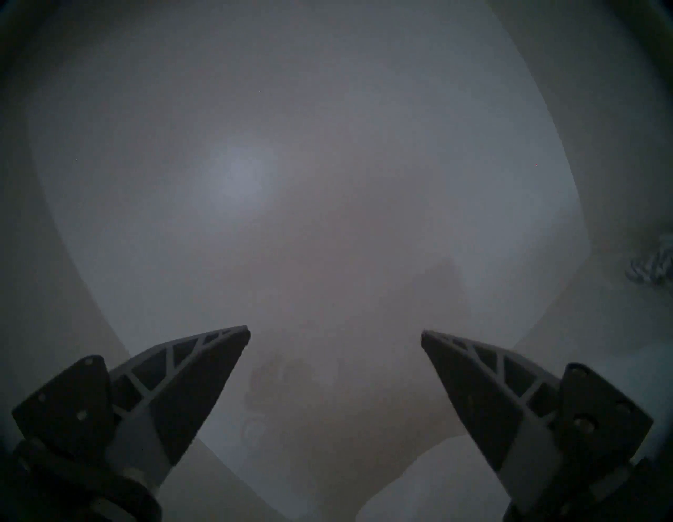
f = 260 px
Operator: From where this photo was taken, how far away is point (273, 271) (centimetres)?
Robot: 32.5 cm
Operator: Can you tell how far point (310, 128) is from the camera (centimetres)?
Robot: 33.6 cm
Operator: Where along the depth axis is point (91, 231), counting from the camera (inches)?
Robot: 10.0 in
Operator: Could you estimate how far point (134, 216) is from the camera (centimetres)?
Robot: 27.1 cm
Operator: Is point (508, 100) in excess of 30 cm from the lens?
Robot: Yes
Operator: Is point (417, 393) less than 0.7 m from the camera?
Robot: Yes
